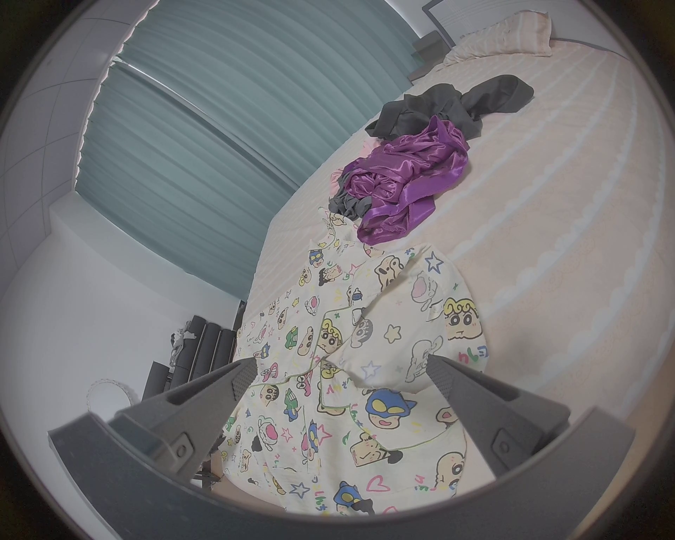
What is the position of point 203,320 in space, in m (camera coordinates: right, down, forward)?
(-1.495, 0.562, 1.709)

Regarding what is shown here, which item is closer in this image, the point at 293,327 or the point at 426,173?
the point at 426,173

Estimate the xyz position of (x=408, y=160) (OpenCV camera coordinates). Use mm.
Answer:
(119, -185, 266)

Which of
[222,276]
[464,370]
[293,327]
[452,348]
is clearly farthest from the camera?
[222,276]

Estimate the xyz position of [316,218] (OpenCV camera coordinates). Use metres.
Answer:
(-0.072, -0.175, 0.599)

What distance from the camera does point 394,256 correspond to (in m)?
0.217

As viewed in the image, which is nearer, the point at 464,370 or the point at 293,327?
the point at 464,370

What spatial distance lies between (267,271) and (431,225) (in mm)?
622

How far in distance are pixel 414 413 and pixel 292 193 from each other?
1.687 metres

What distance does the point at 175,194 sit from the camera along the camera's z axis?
130.2 centimetres

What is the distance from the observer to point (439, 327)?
0.521 feet

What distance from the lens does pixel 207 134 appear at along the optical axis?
105.7 cm

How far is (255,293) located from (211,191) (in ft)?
4.441

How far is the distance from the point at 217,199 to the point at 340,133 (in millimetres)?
1250

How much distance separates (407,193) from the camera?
0.265m

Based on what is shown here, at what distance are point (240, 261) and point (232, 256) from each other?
105mm

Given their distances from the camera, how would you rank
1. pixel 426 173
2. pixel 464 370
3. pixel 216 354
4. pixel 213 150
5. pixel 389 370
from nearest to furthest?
pixel 464 370, pixel 389 370, pixel 426 173, pixel 213 150, pixel 216 354

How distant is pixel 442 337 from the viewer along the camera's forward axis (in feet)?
0.490

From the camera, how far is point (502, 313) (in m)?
0.127

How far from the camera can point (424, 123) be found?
0.267 meters

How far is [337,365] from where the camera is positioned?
0.744ft

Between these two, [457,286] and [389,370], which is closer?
[457,286]

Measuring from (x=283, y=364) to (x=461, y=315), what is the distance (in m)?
0.310
